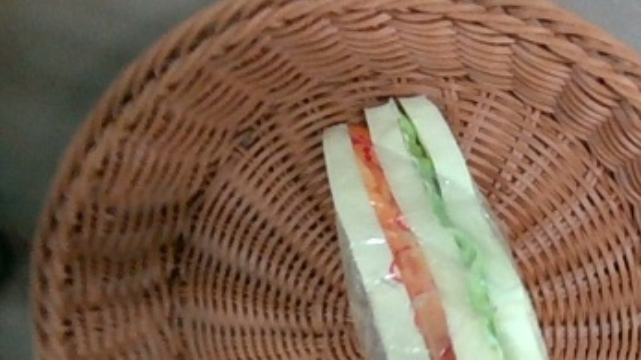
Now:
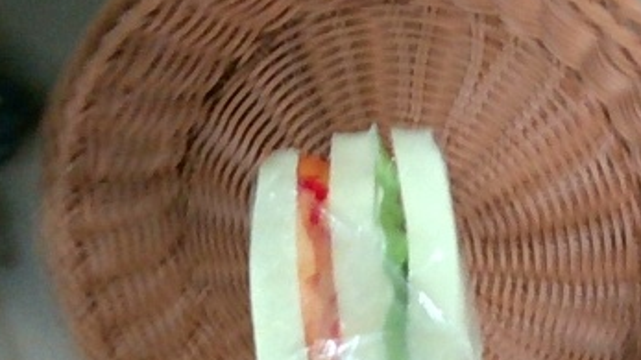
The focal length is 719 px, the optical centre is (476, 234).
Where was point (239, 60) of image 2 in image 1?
[218, 161]
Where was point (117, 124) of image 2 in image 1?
[103, 246]
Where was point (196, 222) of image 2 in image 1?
[194, 336]
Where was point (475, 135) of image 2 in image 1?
hidden
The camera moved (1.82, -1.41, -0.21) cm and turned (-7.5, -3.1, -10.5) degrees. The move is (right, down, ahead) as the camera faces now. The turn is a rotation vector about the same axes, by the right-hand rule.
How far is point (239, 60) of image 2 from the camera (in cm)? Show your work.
In image 1: (218, 161)
Lens distortion: small
With the camera's turn undone = (218, 161) rotated by (7.5, 3.1, 10.5) degrees = (281, 24)
Disparity in x = 281 − 239 = 42 px
Pixels from centre = 281 − 476 = -195 px
Depth = (focal length × move right − pixels from centre × move ahead) / disparity = (719 × 1.82 − (-195) × (-0.21)) / 42 = (1308.58 − 40.95) / 42 = 1267.63 / 42 = 30.2 cm
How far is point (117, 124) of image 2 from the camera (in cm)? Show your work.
In image 1: (103, 246)
Lens distortion: small
With the camera's turn undone = (103, 246) rotated by (7.5, 3.1, 10.5) degrees = (159, 89)
Disparity in x = 159 − 117 = 42 px
Pixels from centre = 159 − 476 = -317 px
Depth = (focal length × move right − pixels from centre × move ahead) / disparity = (719 × 1.82 − (-317) × (-0.21)) / 42 = (1308.58 − 66.57) / 42 = 1242.01 / 42 = 29.6 cm
